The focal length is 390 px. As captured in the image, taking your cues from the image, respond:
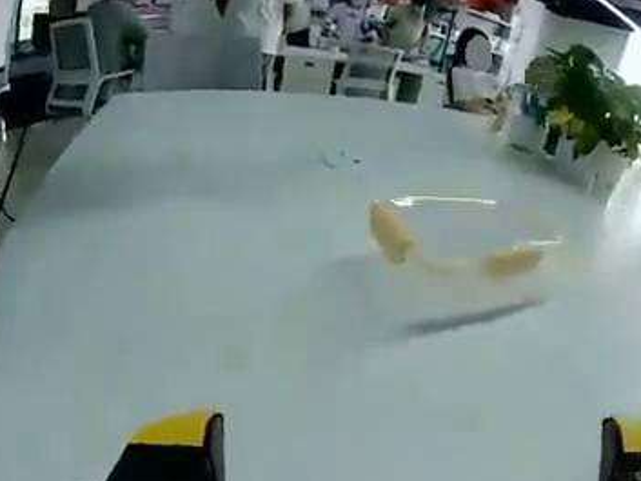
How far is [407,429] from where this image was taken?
8.53 inches

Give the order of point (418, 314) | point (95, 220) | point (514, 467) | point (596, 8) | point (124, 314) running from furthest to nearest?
point (596, 8) → point (95, 220) → point (418, 314) → point (124, 314) → point (514, 467)

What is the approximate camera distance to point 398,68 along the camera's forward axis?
324.9 cm

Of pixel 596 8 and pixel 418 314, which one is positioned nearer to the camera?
pixel 418 314

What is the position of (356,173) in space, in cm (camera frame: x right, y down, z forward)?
(5.4, -10.2, 58.2)

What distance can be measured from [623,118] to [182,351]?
90.5 centimetres

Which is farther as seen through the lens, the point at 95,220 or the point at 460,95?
the point at 460,95

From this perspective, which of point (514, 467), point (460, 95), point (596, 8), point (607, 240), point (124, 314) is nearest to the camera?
point (514, 467)

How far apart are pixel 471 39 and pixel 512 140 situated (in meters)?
1.376

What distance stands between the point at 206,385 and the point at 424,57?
4454 mm

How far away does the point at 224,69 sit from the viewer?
4.218 ft

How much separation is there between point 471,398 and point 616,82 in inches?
32.75

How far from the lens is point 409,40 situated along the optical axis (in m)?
3.799

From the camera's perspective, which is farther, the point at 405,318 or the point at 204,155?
the point at 204,155

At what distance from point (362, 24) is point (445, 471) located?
5425 mm

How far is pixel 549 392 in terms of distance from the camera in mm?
240

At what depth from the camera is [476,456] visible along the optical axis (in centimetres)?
19.7

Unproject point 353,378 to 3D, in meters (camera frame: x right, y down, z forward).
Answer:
(0.019, 0.094, 0.252)

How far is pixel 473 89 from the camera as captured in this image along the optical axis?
197.8 cm

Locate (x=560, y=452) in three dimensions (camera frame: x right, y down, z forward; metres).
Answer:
(0.152, 0.147, 0.193)

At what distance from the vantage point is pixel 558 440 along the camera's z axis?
0.202 m

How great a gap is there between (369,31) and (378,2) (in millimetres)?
512

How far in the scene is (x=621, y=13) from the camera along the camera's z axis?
3747 mm
